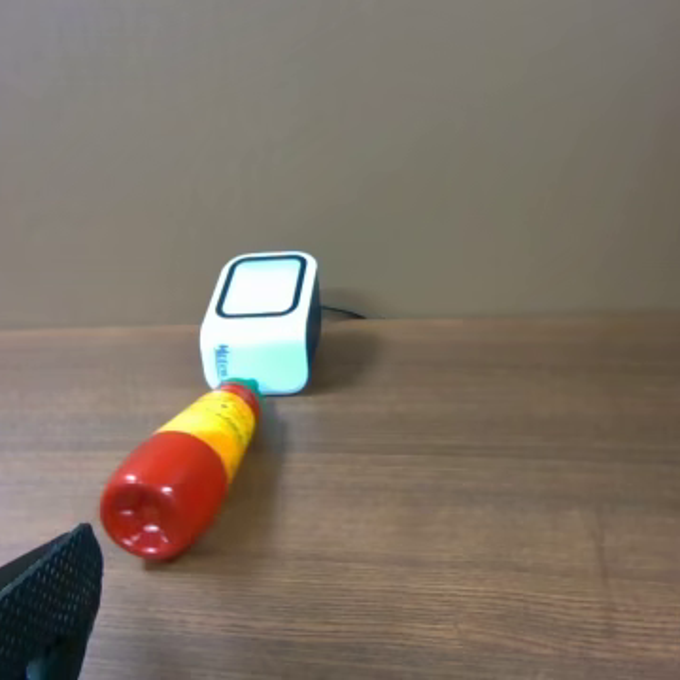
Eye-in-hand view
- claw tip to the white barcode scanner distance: 41.9 centimeters.
